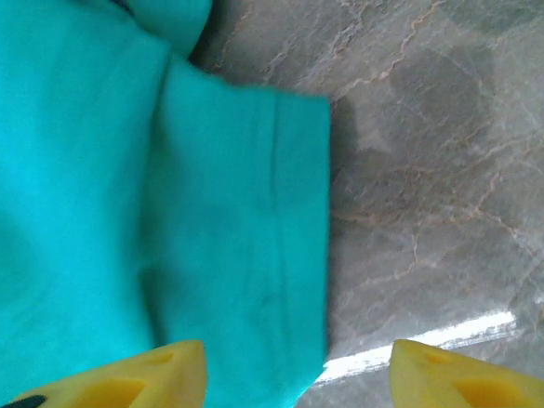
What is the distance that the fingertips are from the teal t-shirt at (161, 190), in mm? 75
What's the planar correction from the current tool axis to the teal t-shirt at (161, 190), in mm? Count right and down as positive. [-48, -26]
